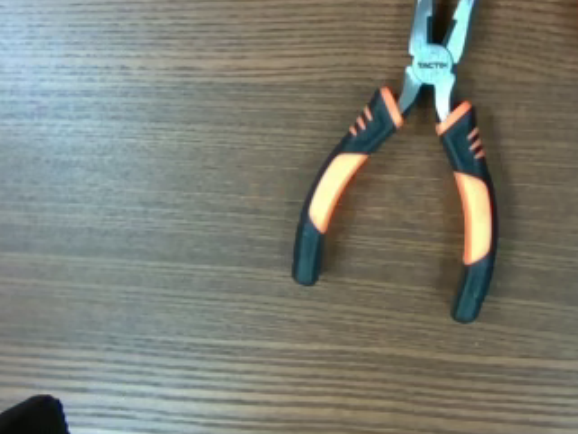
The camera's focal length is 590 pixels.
Query: How far is pixel (123, 98) located from pixel (393, 143) (centimetres)?
Result: 12.6
Query: Let me know whether pixel (90, 391) is farther from the camera than 20 cm.
Result: yes
Query: Depth reading at pixel (532, 198) (centimetres)?
Result: 23.9
Query: How far from the camera would you say pixel (393, 143) is (centimetres)?
Result: 25.0
Query: What's the camera depth reading for pixel (153, 420) (centimetres)?
Result: 29.2
Query: How far is pixel (532, 198) to pixel (153, 420) (centimetres)?
Result: 20.6
Query: Tell me if pixel (17, 296) is beyond 19 cm from the camera.
Result: yes
Query: Depth of pixel (247, 235) from the viewer (centimetres)?
Result: 27.0
